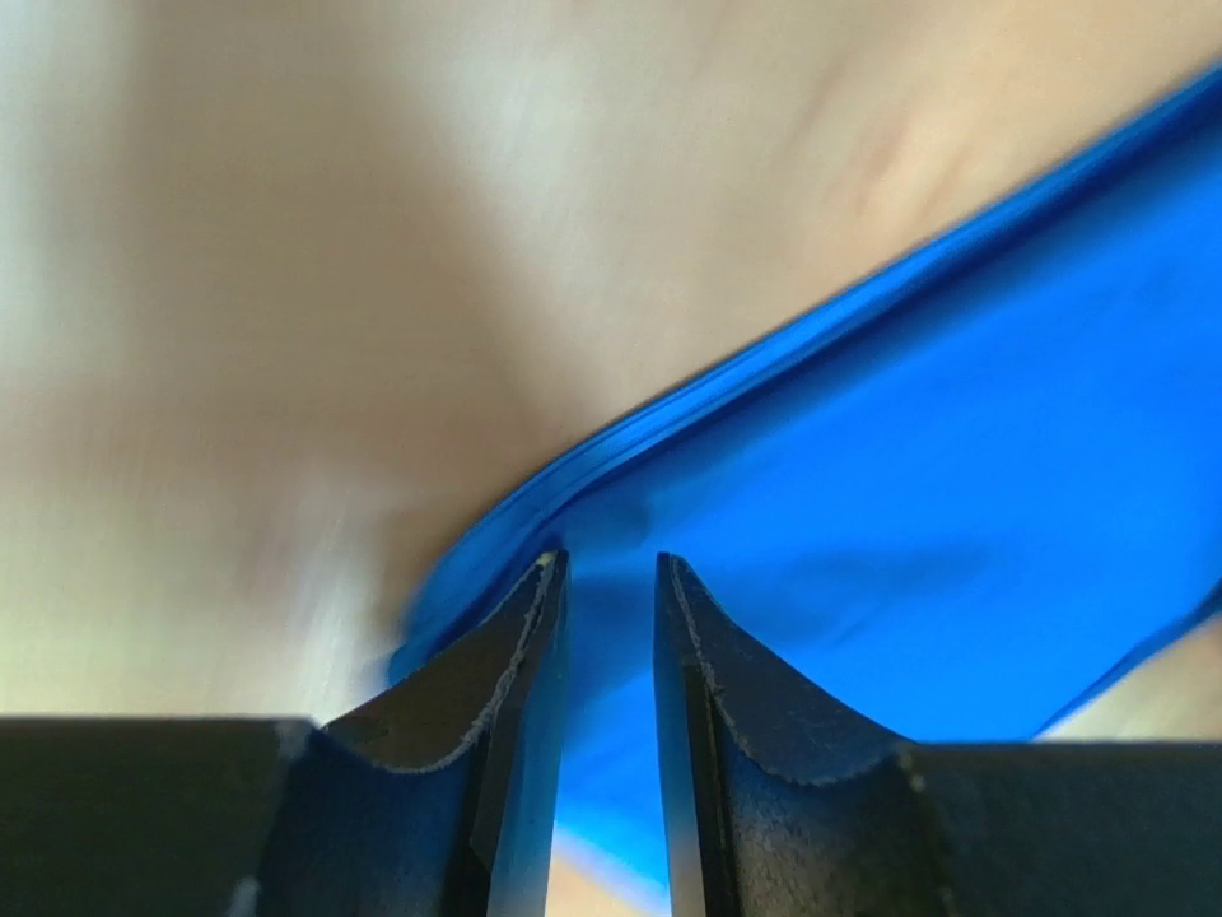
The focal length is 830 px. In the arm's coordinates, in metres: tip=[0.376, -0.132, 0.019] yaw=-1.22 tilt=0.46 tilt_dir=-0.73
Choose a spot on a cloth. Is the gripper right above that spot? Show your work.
Cloth: at (962, 485)
Going straight down, the gripper lands at: (595, 546)
Gap right in the image ≈ 0.092 m
Gap up in the image ≈ -0.014 m (as if seen from straight overhead; perspective puts the point's pixel above the landing spot)
Image right, in the arm's axes = (cos(yaw), sin(yaw)) = (cos(-1.22), sin(-1.22)) = (0.344, -0.939)
Image up, in the arm's axes = (-sin(yaw), cos(yaw)) = (0.939, 0.344)
Move = gap right × image right + gap up × image up = 0.092 × (0.344, -0.939) + (-0.014) × (0.939, 0.344) = (0.019, -0.091) m
Target = tip + move = (0.376, -0.132) + (0.019, -0.091) = (0.395, -0.223) m
Length of the move = √(0.019² + (-0.091)²) = 0.093 m
Lined up (within 0.02 m)? 0.093 ≥ 0.02, so no
